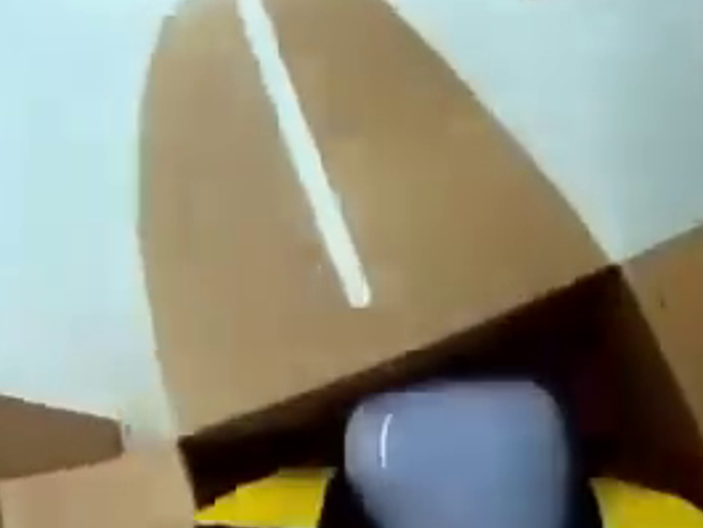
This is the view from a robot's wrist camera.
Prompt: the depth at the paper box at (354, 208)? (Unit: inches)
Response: Maybe 4.5 inches.

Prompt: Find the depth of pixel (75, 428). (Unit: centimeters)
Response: Its depth is about 17.9 centimeters.

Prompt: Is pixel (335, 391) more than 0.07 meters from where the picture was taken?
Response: yes

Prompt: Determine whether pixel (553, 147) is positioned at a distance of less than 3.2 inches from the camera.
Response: no

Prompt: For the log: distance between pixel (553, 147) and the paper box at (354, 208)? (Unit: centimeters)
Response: Around 11.9 centimeters.

